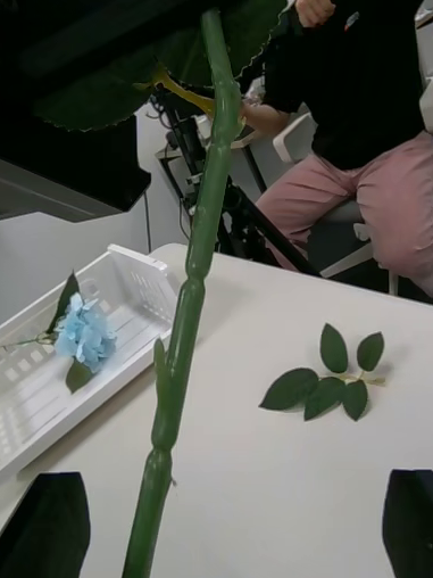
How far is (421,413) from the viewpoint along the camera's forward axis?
0.423 metres

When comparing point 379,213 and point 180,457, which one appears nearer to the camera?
point 180,457

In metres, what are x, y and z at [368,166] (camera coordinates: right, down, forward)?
(0.458, -0.368, 1.313)

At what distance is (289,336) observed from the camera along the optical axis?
0.604 metres

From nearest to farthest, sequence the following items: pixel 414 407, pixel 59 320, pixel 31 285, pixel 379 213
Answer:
1. pixel 414 407
2. pixel 59 320
3. pixel 379 213
4. pixel 31 285

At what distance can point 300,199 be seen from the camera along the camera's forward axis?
1440 mm

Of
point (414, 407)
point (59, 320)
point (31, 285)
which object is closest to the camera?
point (414, 407)

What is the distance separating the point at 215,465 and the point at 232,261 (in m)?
0.453

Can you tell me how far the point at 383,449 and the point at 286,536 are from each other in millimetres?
114

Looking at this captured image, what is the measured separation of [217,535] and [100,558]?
13.0 centimetres

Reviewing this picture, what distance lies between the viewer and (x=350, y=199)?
1439 mm

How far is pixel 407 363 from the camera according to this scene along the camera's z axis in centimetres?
47.7

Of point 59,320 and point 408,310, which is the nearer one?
point 408,310

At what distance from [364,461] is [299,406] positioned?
0.101 meters

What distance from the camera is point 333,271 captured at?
194.6 cm

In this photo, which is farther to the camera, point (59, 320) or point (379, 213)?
point (379, 213)

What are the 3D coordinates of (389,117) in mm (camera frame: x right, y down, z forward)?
(493, -488, 1233)

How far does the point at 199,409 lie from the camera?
0.569 metres

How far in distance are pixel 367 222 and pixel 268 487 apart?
1.052 metres

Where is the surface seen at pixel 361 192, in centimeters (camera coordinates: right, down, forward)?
(44.0, -29.2, 132.9)

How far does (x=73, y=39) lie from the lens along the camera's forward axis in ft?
0.353

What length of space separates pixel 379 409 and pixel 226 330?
28.4 cm

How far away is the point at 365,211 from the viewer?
132.4 centimetres
